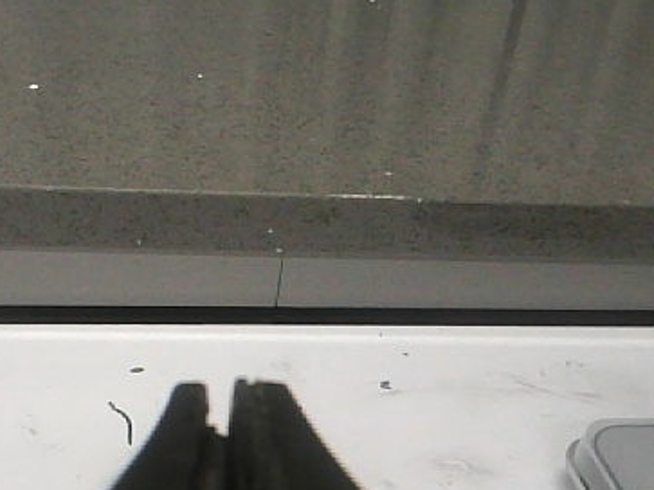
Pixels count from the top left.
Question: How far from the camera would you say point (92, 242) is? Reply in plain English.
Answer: Point (92, 242) sits about 20.1 inches away.

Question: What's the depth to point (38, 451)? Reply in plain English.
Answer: Looks like 17.4 inches.

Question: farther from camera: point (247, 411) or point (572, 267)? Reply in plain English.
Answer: It's point (572, 267).

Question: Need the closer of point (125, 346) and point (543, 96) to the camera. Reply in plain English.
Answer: The closer one is point (125, 346).

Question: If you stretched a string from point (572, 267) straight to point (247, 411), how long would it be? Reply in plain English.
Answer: Looks like 19.8 inches.

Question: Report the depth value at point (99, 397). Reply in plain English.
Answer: 19.1 inches or so.

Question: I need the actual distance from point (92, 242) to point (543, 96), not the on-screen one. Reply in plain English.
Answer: That's roughly 15.2 inches.

